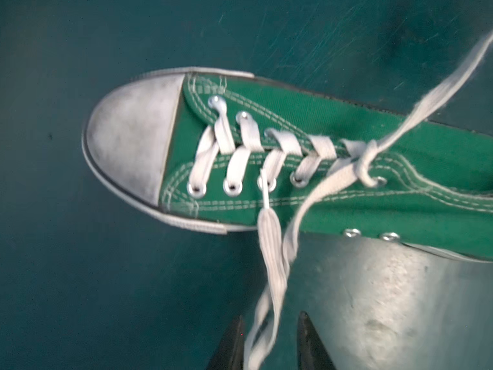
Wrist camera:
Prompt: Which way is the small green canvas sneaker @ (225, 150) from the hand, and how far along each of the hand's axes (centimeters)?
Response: left 2.1, then up 5.6, then forward 4.4

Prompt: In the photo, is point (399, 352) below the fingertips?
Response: yes

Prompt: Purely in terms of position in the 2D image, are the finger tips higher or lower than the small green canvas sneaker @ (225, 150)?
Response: lower

